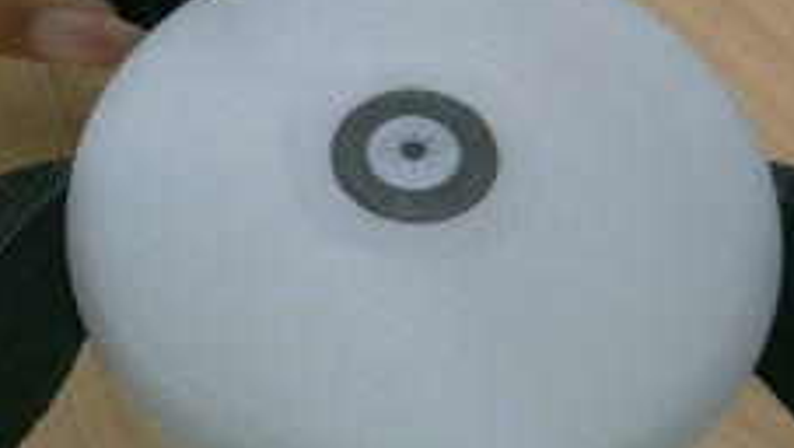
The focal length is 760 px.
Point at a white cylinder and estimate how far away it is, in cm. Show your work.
Position in the image: (428, 218)
Endpoints: (71, 251), (778, 251)
Span in pixels = 778 - 71 = 707 px
Physical span ≈ 7.0 cm
Distance from the camera = focal length · physical span / span in pixels = 760 · 7.0 / 707 = 7.5 cm
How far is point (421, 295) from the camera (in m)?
0.070
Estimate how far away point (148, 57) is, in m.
0.088
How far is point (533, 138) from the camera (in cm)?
8.1
